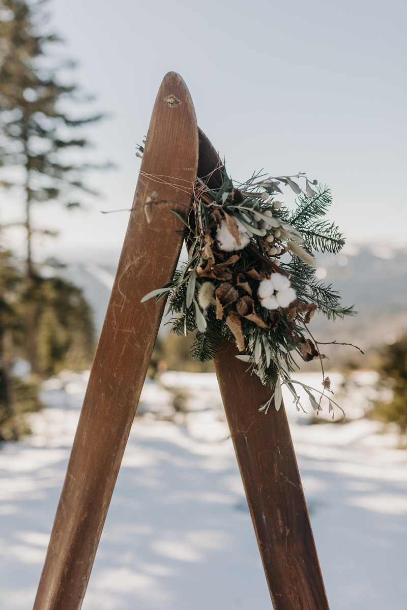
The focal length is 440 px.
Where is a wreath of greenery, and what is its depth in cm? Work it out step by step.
Location: (256, 277)
Edge pixels: (250, 179), (265, 411)
Span in the image = √((265 − 250)² + (411 − 179)²) = 232 px
True span ≈ 35.1 cm
Distance = focal length × true span / span in the image = 440 × 35.1 / 232 = 66.6 cm
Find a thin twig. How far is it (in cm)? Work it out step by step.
Location: (339, 344)
Edge pixels: (315, 341), (364, 353)
Span in the image = √((364 − 315)² + (353 − 341)²) = 50 px
True span ≈ 8.0 cm
Distance = focal length × true span / span in the image = 440 × 8.0 / 50 = 70.4 cm
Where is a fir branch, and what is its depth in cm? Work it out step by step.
Location: (311, 207)
Edge pixels: (291, 223), (330, 190)
Span in the image = √((330 − 291)² + (223 − 190)²) = 51 px
True span ≈ 8.3 cm
Distance = focal length × true span / span in the image = 440 × 8.3 / 51 = 71.6 cm
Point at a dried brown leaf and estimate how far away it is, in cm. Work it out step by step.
Location: (236, 329)
Edge pixels: (231, 311), (242, 351)
Span in the image = √((242 − 231)² + (351 − 311)²) = 41 px
True span ≈ 5.8 cm
Distance = focal length × true span / span in the image = 440 × 5.8 / 41 = 62.2 cm
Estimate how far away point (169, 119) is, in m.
0.675
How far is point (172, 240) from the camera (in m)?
0.692
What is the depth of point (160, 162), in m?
0.685
